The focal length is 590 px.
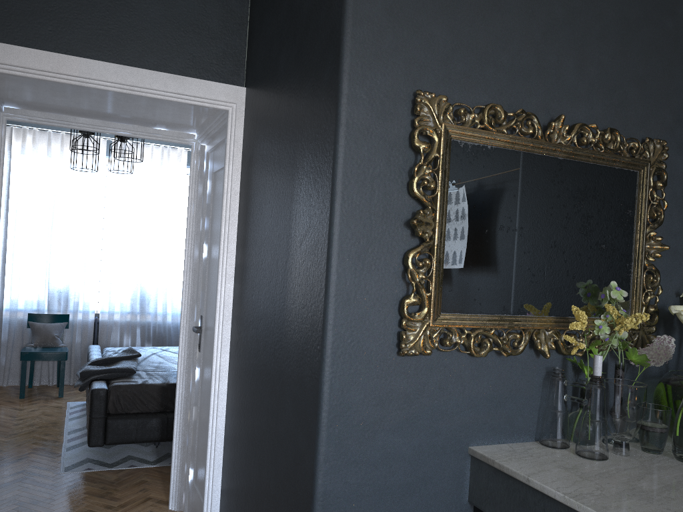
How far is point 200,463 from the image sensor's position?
127 inches

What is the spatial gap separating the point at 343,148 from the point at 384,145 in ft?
0.42

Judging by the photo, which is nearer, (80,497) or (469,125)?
(469,125)

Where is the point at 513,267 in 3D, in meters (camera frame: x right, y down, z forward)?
(0.54, 0.00, 1.86)

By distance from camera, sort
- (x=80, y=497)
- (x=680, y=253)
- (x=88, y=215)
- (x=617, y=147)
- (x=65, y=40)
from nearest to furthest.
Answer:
(x=617, y=147) < (x=680, y=253) < (x=65, y=40) < (x=80, y=497) < (x=88, y=215)

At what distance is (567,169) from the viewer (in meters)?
1.94

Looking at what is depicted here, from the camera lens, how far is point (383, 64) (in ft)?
5.53

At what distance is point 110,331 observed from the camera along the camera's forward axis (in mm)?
6688

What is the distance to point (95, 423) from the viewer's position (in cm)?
406

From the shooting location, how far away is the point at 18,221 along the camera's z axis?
248 inches

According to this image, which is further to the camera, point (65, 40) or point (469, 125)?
point (65, 40)

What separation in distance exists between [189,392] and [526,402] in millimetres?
2196

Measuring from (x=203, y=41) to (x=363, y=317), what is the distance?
1.61 meters

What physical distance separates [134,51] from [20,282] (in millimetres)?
4780

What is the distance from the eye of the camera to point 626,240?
2057mm

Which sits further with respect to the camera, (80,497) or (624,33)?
(80,497)

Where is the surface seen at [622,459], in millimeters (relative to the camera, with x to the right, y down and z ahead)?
(857, 592, 1803)

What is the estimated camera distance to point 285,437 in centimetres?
188

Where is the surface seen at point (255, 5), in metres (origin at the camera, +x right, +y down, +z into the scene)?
(-0.38, -1.13, 2.58)

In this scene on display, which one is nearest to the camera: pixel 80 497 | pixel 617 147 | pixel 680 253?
pixel 617 147

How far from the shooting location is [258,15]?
2516 mm

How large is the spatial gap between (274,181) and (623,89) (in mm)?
1272

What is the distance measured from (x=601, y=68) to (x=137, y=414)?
369 centimetres
